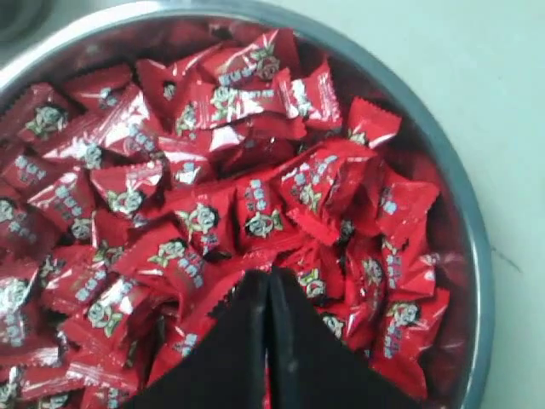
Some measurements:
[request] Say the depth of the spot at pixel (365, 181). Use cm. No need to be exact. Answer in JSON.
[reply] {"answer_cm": 17}
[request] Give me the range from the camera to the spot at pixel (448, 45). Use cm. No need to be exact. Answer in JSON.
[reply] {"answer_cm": 20}
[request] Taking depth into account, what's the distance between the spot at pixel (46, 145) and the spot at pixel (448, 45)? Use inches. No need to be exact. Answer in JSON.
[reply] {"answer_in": 8}
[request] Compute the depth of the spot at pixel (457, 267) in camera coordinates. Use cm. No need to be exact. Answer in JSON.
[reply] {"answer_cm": 17}
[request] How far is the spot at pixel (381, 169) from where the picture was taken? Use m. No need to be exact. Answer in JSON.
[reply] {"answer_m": 0.18}
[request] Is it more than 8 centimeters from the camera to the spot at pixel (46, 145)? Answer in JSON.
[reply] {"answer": true}
